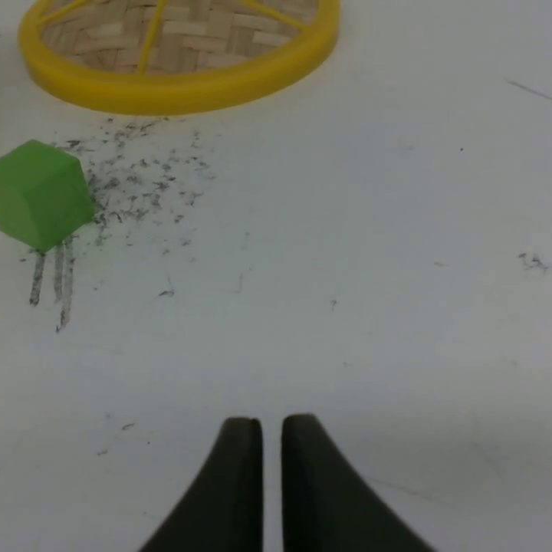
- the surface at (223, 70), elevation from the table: 2 centimetres.
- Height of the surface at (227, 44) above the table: 2 centimetres.
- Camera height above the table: 21 centimetres.
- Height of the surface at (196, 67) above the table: 2 centimetres.
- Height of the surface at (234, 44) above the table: 2 centimetres.
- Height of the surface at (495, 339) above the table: 0 centimetres.
